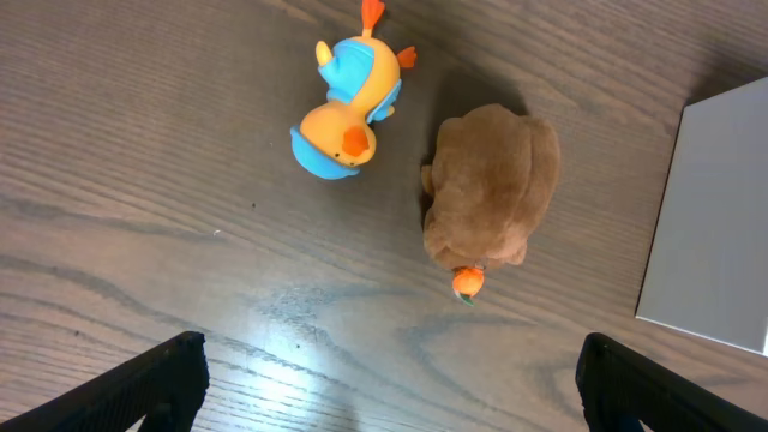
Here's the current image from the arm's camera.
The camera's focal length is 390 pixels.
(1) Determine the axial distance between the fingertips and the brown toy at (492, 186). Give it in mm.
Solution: Roughly 139 millimeters.
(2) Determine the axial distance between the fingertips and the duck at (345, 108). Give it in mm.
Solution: Roughly 190 millimeters.
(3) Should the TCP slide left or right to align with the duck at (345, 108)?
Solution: Left, as far as I can tell.
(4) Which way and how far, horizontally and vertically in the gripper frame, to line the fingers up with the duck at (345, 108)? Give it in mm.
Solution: It's 27 millimeters to the left and 23 millimeters up in the gripper's frame.
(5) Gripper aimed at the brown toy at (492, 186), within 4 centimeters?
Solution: No.
